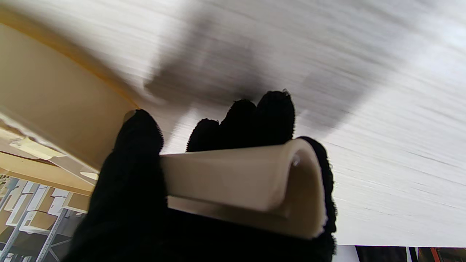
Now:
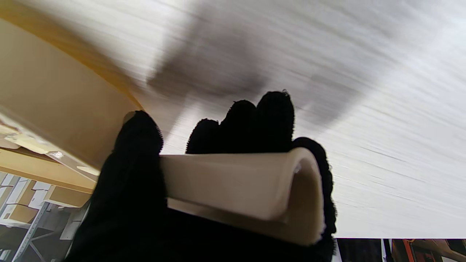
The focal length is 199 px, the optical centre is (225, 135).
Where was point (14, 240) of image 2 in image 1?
[35, 247]
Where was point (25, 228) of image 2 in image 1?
[45, 235]
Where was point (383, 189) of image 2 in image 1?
[426, 197]
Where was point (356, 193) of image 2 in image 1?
[394, 201]
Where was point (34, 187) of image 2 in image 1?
[53, 194]
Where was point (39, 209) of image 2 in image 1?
[58, 215]
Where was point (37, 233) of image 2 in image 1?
[56, 239]
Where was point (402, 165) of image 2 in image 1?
[456, 171]
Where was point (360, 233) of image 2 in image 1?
[389, 241]
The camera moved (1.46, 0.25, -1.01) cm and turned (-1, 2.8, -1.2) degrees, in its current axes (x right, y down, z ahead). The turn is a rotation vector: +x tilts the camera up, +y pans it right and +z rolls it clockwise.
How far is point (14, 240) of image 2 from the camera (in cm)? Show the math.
In image 1: (35, 247)
Lens distortion: too large to triangulate
Estimated depth ≈ 57.6 cm
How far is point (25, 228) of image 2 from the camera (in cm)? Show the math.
In image 1: (45, 235)
Lens distortion: small
Corrected for the turn = (45, 235) rotated by (1, -2.8, 1.2) degrees = (26, 231)
Parallax in y = 231 - 228 = 3 px, too small to triangulate
Estimated depth ≈ 59.9 cm
